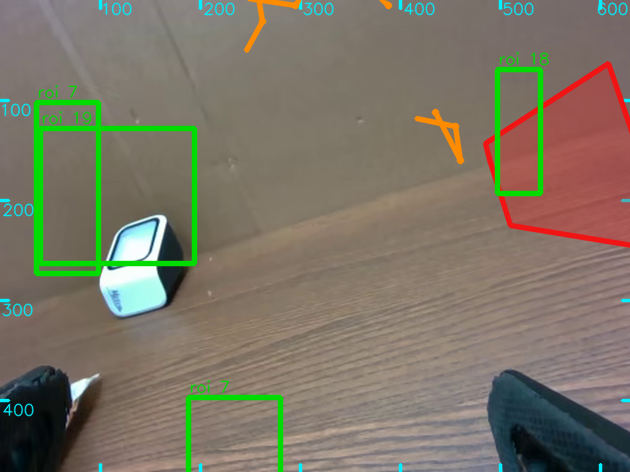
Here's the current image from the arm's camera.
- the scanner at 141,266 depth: 54 cm
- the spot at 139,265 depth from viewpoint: 54 cm
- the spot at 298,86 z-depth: 56 cm
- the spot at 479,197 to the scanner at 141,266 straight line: 44 cm
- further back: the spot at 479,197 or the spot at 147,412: the spot at 479,197
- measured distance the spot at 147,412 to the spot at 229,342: 10 cm
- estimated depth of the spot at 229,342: 44 cm
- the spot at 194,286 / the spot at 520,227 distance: 40 cm
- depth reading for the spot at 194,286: 58 cm
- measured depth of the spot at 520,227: 45 cm
